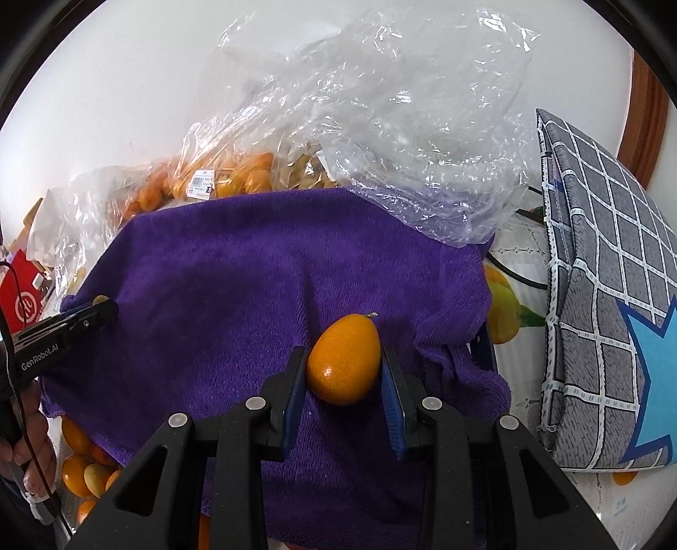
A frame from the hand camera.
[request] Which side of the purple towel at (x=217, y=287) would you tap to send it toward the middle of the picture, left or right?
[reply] Left.
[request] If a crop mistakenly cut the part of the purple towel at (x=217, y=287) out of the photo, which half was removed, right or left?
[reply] Left.
